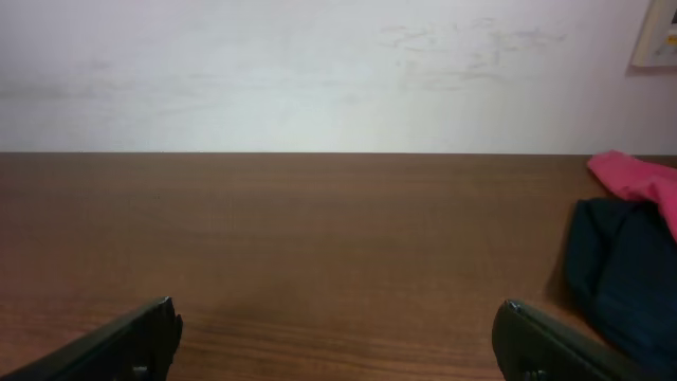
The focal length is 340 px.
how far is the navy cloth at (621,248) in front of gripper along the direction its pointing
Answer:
Close to 204 millimeters.
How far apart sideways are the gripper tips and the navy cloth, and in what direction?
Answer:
Something like 274 millimeters to the right.
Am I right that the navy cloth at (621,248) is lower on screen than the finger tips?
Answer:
No.
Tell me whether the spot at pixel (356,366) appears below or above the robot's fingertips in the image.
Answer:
The spot at pixel (356,366) appears below the robot's fingertips in the image.
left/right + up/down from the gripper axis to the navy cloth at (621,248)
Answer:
Move 274 millimeters to the right and 116 millimeters down.
